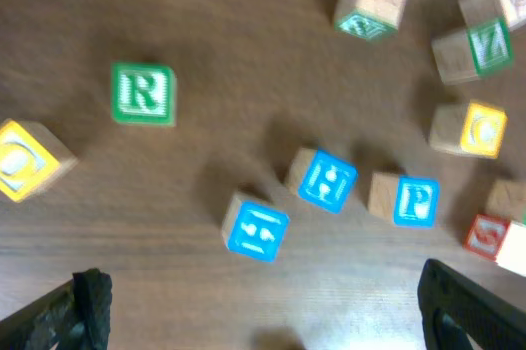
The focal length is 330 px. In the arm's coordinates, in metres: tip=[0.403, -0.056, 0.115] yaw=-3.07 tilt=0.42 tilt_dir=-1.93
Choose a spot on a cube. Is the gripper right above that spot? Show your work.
Cube: at (21, 158)
Going straight down, the gripper lands at: (218, 206)
Offset right in the image ≈ -0.103 m
Offset up in the image ≈ 0.032 m
Image right, in the arm's axes = (cos(yaw), sin(yaw)) = (cos(-3.07), sin(-3.07)) = (-0.997, -0.072)
Image up, in the arm's axes = (-sin(yaw), cos(yaw)) = (0.072, -0.997)
Move = offset right * image right + offset up * image up = -0.103 * (-0.997, -0.072) + 0.032 * (0.072, -0.997) = (0.105, -0.024) m
Goal = tip + move = (0.403, -0.056) + (0.105, -0.024) = (0.508, -0.080) m
Length of the move = sqrt(0.105^2 + (-0.024)^2) = 0.108 m
Lined up (within 0.02 m)? 0.108 >= 0.02, so no
